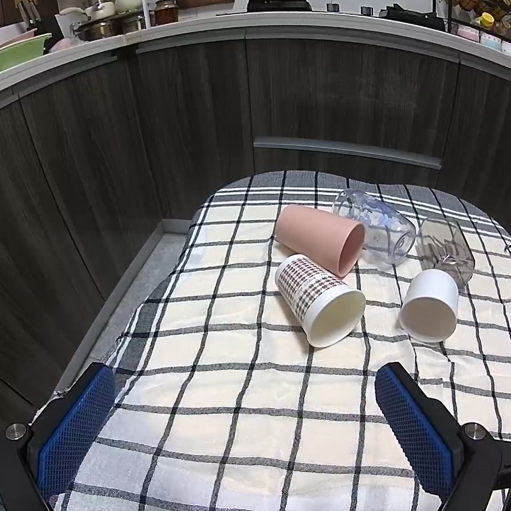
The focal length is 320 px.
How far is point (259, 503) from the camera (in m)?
0.213
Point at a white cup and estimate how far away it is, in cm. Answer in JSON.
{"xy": [429, 306], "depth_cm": 28.7}
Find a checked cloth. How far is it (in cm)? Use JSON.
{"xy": [248, 419], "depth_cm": 27.2}
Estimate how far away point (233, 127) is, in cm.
87.7
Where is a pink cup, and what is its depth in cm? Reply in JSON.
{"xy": [320, 240], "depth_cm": 37.2}
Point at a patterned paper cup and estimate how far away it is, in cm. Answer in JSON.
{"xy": [318, 305], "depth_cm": 28.9}
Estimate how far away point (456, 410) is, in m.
0.248
